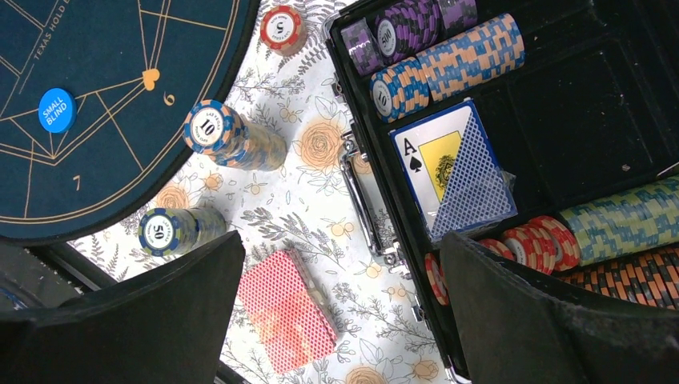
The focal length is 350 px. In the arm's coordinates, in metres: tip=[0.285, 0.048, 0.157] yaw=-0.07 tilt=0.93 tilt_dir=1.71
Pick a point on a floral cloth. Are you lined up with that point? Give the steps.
Floral cloth: pixel (286, 207)
Spot straight below the gripper: (390, 221)
Error right in the image ≈ -0.097 m
Error up in the image ≈ 0.012 m
Image right, in the arm's axes = (cos(yaw), sin(yaw)) = (cos(-0.07), sin(-0.07)) = (0.998, -0.070)
Image up, in the arm's axes = (-sin(yaw), cos(yaw)) = (0.070, 0.998)
Move = error right × image right + error up × image up = -0.097 × (0.998, -0.070) + 0.012 × (0.070, 0.998) = (-0.096, 0.019) m
Goal = tip + move = (0.285, 0.048) + (-0.096, 0.019) = (0.189, 0.067) m
Length of the move = √((-0.096)² + 0.019²) = 0.098 m
Lined up (within 0.02 m)? 0.098 ≥ 0.02, so no
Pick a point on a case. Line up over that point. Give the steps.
Case: pixel (578, 114)
Spot straight below the gripper: (390, 221)
Error right in the image ≈ 0.140 m
Error up in the image ≈ 0.080 m
Image right, in the arm's axes = (cos(yaw), sin(yaw)) = (cos(-0.07), sin(-0.07)) = (0.998, -0.070)
Image up, in the arm's axes = (-sin(yaw), cos(yaw)) = (0.070, 0.998)
Move = error right × image right + error up × image up = 0.140 × (0.998, -0.070) + 0.080 × (0.070, 0.998) = (0.145, 0.070) m
Goal = tip + move = (0.285, 0.048) + (0.145, 0.070) = (0.430, 0.118) m
Length of the move = √(0.145² + 0.070²) = 0.161 m
Lined up to begin with (within 0.02 m)? 0.161 ≥ 0.02, so no
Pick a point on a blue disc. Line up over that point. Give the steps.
Blue disc: pixel (58, 111)
Spot straight below the gripper: (390, 221)
Error right in the image ≈ -0.369 m
Error up in the image ≈ 0.119 m
Image right, in the arm's axes = (cos(yaw), sin(yaw)) = (cos(-0.07), sin(-0.07)) = (0.998, -0.070)
Image up, in the arm's axes = (-sin(yaw), cos(yaw)) = (0.070, 0.998)
Move = error right × image right + error up × image up = -0.369 × (0.998, -0.070) + 0.119 × (0.070, 0.998) = (-0.360, 0.145) m
Goal = tip + move = (0.285, 0.048) + (-0.360, 0.145) = (-0.075, 0.193) m
Length of the move = √((-0.360)² + 0.145²) = 0.388 m
Lined up to begin with (within 0.02 m)? 0.388 ≥ 0.02, so no
